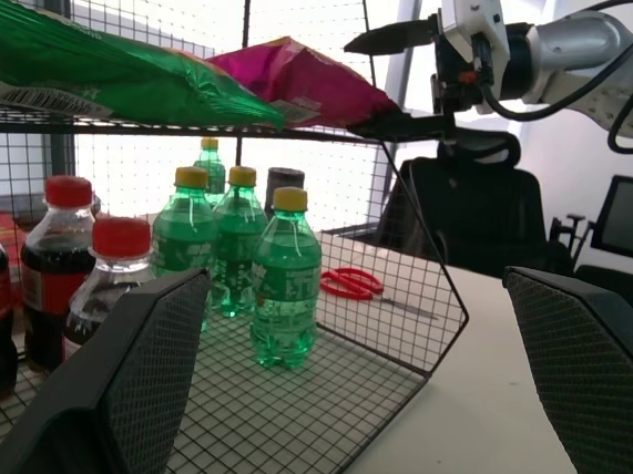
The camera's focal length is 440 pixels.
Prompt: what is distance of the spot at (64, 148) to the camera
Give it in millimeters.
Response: Approx. 887 mm

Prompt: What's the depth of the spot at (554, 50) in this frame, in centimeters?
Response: Approx. 31.9 cm

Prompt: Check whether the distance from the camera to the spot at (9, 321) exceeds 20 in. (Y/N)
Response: N

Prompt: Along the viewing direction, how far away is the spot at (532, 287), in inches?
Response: Approx. 3.6 in

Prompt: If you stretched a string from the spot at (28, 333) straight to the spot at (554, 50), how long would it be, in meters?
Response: Approx. 0.442 m

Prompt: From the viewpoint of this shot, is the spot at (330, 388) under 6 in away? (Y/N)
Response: N

